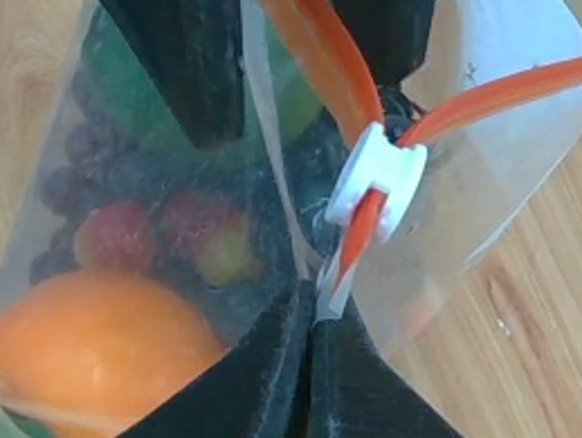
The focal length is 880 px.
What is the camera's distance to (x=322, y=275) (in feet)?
0.428

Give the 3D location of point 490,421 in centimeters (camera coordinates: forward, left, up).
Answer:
(40.9, -9.4, -9.5)

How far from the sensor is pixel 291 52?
0.495ft

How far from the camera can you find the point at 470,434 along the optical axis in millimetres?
404

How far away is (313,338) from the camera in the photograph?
11.8cm

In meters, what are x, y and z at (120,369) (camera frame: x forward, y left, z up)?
(0.220, 0.042, -0.037)

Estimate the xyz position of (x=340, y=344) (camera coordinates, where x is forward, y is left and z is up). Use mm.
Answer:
(112, -6, -16)

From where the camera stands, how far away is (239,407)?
92 millimetres

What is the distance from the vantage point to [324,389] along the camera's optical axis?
0.096 m

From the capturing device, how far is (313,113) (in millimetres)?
152

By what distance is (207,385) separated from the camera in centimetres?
9.9

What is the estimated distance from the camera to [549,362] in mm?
433
